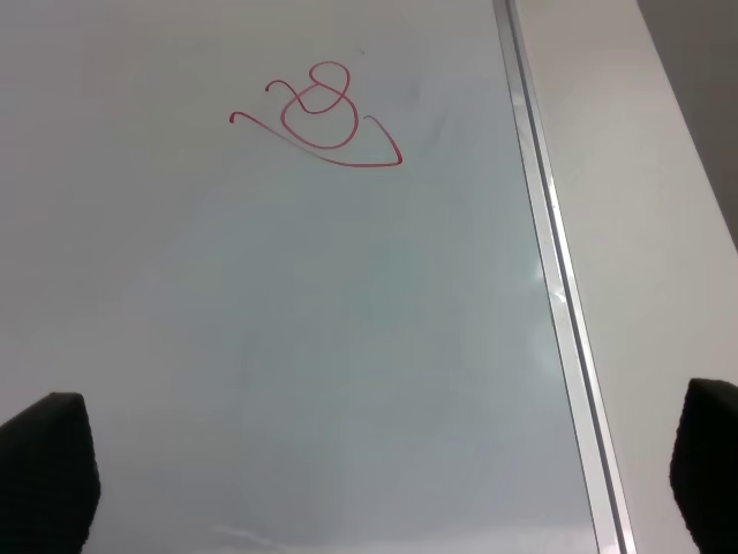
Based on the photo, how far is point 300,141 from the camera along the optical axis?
1.888 feet

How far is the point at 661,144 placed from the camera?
579 mm

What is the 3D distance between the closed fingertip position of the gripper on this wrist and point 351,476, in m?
0.290

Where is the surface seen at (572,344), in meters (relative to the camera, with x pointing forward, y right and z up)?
(0.455, 0.130, -0.043)

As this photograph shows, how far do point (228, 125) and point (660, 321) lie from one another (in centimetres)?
36.6

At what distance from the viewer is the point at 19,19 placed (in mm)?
682

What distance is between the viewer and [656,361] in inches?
17.65

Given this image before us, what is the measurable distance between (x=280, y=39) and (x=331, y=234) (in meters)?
0.252

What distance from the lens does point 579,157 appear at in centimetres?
56.8

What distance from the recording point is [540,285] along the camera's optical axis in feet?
1.589

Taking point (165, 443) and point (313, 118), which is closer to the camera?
point (165, 443)

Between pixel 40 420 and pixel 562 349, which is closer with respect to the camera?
pixel 40 420

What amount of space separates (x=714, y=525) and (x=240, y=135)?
1.702 ft

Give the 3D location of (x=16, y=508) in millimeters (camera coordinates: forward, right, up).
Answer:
(94, -47, -31)

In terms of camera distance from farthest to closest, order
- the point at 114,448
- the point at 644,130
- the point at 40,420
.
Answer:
1. the point at 644,130
2. the point at 114,448
3. the point at 40,420

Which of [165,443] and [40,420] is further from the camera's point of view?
[165,443]

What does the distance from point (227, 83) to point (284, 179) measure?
0.438 ft

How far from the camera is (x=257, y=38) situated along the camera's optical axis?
665 mm

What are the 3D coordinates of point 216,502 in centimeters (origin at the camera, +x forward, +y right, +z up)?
(38.8, -8.5, -12.3)

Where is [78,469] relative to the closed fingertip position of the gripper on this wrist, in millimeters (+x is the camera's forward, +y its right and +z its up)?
(-7, -49, -1)

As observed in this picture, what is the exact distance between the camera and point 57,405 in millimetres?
109

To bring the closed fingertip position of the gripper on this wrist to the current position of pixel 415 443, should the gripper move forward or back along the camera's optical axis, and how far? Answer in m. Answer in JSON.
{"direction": "forward", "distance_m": 0.290}

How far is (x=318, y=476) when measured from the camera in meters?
0.398

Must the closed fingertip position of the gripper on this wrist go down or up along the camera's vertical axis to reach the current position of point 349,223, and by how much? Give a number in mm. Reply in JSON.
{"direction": "up", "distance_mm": 70}

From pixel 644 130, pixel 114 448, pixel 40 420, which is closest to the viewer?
pixel 40 420

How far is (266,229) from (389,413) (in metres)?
0.173

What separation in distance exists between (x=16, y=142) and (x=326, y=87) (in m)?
0.258
